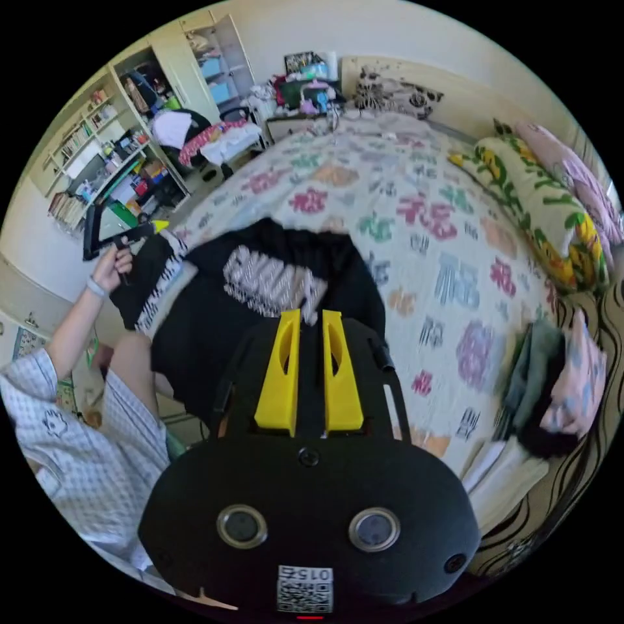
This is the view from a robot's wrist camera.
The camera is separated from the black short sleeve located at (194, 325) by 44.9cm.
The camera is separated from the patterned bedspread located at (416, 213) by 48.0cm.
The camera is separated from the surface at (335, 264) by 44.3cm.
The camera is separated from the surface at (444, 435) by 28.2cm.
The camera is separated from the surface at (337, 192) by 55.7cm.
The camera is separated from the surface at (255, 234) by 52.2cm.
